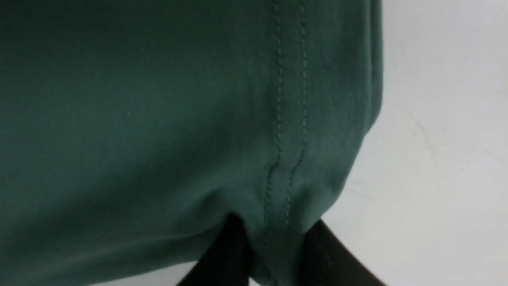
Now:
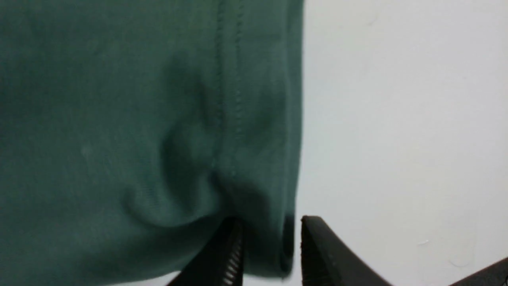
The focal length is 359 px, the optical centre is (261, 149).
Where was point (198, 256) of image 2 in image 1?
on the gripper
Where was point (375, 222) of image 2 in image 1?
out of view
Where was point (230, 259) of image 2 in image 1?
on the gripper
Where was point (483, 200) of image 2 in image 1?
out of view
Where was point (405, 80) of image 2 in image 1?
out of view
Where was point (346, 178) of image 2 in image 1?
out of view
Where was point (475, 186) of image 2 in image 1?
out of view
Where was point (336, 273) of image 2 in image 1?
on the gripper
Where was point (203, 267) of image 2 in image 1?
on the gripper
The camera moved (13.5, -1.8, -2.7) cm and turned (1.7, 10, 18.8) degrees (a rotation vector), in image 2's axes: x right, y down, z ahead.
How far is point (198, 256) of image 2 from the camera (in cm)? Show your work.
In image 1: it moves with the camera, so can't triangulate
Estimated depth: about 8.9 cm
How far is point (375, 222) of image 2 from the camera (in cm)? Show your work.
In image 1: out of view, so can't triangulate
Estimated depth: about 21.8 cm
